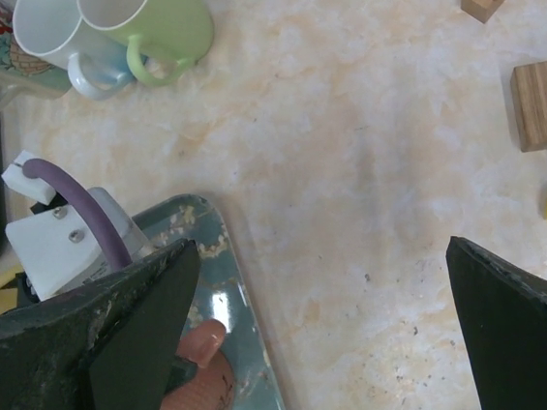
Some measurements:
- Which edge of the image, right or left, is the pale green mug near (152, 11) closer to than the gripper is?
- left
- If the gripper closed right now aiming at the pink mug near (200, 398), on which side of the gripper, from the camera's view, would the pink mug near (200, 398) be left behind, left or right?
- left
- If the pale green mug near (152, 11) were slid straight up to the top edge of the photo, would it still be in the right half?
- no
